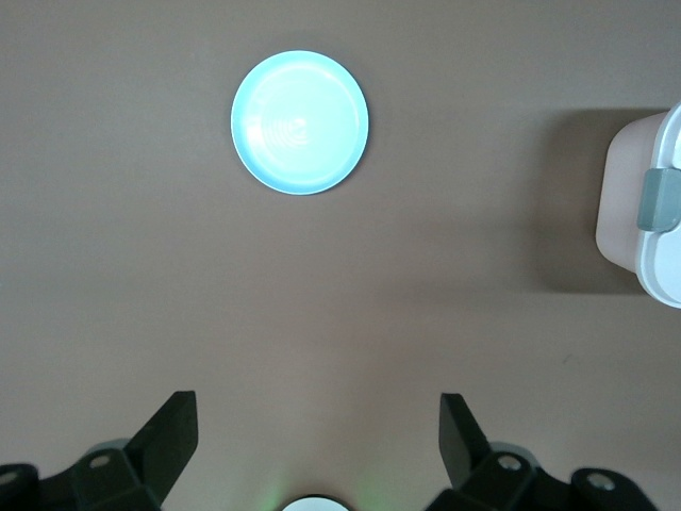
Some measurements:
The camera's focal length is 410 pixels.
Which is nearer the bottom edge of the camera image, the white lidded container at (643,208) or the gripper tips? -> the gripper tips
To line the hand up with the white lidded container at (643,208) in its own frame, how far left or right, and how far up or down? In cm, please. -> right 32.7cm; up 9.3cm
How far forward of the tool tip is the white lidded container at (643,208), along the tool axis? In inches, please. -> about 11.0in
